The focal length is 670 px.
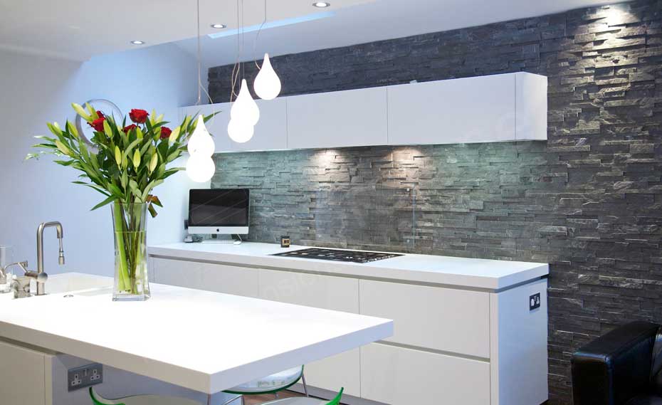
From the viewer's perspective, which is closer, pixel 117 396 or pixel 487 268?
pixel 117 396

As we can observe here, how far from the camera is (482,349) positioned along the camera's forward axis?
375cm

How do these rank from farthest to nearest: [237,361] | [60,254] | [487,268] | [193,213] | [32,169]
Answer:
[193,213]
[32,169]
[487,268]
[60,254]
[237,361]

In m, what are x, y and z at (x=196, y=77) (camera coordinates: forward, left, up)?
(6.04, 1.22, 1.13)

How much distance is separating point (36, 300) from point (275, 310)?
1.10 metres

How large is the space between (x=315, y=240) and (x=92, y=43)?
2.21 metres

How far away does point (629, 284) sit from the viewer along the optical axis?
387 centimetres

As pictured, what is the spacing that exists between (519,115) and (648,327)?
138 centimetres

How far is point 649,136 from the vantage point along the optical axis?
3.79 meters

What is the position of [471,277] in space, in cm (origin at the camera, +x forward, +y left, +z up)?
(376, -79, -42)

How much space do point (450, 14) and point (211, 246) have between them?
257 centimetres

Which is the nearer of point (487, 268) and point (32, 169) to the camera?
point (487, 268)

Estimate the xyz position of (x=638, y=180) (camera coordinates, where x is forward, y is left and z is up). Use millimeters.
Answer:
(3836, -1771, 127)

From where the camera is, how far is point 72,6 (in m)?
3.57

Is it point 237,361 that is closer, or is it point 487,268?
point 237,361

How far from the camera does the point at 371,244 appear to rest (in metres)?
5.04

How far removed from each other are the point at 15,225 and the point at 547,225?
364 centimetres

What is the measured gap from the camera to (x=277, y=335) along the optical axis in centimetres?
216

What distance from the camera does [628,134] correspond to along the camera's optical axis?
3.87 m

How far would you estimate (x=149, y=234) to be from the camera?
5.53 metres

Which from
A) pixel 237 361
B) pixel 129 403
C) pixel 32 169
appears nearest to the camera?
pixel 237 361

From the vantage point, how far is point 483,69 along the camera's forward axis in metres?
4.43

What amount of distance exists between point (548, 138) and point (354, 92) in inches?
53.1
